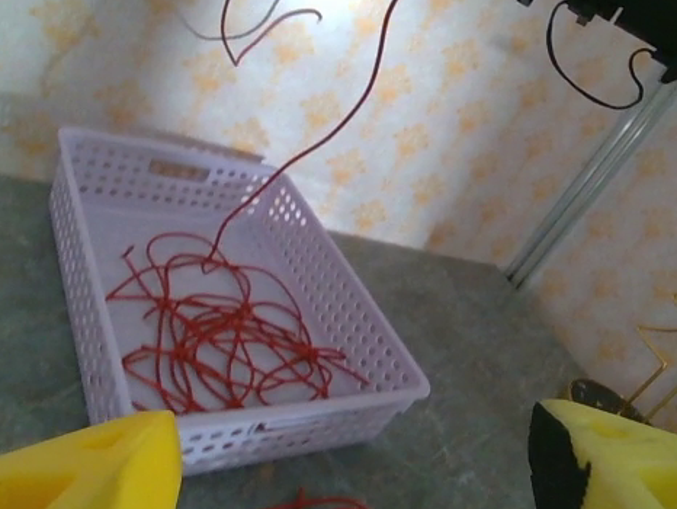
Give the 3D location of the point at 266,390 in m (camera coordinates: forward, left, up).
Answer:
(0.502, 0.062, -0.117)

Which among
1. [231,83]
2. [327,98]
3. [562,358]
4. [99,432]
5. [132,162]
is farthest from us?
[562,358]

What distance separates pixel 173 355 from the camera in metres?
0.48

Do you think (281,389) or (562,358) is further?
(562,358)

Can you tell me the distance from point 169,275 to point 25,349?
0.15m

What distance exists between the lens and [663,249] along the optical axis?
0.82 metres

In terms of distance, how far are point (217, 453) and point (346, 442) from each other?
0.14m

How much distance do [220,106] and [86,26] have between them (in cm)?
15.5

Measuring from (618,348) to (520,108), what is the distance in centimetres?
39.2

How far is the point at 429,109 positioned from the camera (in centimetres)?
73.5

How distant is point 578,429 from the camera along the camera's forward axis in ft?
0.26

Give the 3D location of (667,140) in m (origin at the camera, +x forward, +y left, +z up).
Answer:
(0.829, -0.493, 0.170)

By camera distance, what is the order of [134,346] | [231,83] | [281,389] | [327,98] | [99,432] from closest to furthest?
[99,432] < [134,346] < [281,389] < [231,83] < [327,98]

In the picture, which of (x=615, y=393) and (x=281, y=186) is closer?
(x=281, y=186)

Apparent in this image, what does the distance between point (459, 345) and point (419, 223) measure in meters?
0.22

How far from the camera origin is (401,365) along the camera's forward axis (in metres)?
0.50

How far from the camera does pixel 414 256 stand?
86.9cm

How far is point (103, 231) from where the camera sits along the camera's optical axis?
1.843ft

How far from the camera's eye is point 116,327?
0.48 meters

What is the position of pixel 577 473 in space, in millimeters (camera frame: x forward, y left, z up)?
(74, -31, -28)

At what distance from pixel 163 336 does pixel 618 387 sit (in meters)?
0.68

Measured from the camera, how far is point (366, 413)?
46.1 centimetres

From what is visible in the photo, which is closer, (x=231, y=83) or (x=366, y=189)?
(x=231, y=83)
